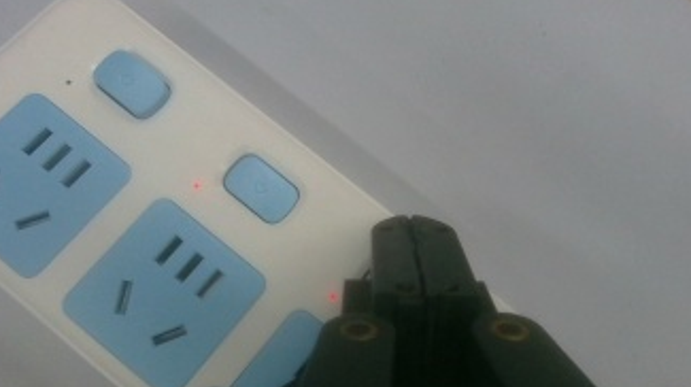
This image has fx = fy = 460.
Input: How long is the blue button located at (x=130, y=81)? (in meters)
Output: 0.019 m
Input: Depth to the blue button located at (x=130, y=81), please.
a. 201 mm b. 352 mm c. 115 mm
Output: c
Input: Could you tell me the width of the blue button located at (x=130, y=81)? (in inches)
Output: 0.5 in
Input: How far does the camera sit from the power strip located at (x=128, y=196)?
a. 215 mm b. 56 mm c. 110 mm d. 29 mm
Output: c
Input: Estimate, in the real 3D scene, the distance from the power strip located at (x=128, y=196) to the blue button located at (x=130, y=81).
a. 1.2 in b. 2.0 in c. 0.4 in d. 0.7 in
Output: a
